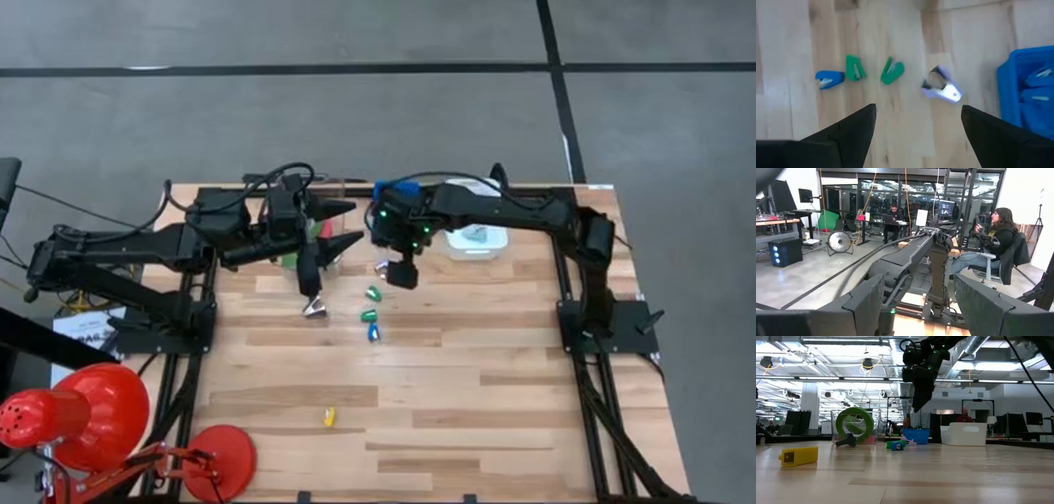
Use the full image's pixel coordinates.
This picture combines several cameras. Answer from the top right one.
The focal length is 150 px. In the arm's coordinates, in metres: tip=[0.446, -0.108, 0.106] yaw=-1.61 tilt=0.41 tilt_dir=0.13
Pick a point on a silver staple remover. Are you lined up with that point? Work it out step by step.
Silver staple remover: at (943, 87)
Going straight down, the gripper lands at: (918, 101)
Gap right in the image ~ 0.034 m
Gap up in the image ~ 0.020 m
Image right, in the arm's axes = (cos(yaw), sin(yaw)) = (cos(-1.61), sin(-1.61)) = (-0.039, -0.999)
Image up, in the arm's axes = (-sin(yaw), cos(yaw)) = (0.999, -0.039)
Move = gap right * image right + gap up * image up = 0.034 * (-0.039, -0.999) + 0.020 * (0.999, -0.039) = (0.019, -0.035) m
Target = tip + move = (0.446, -0.108) + (0.019, -0.035) = (0.465, -0.143) m
Length of the move = sqrt(0.019**2 + (-0.035)**2) = 0.040 m
Lined up (within 0.02 m)? 0.040 >= 0.02, so no
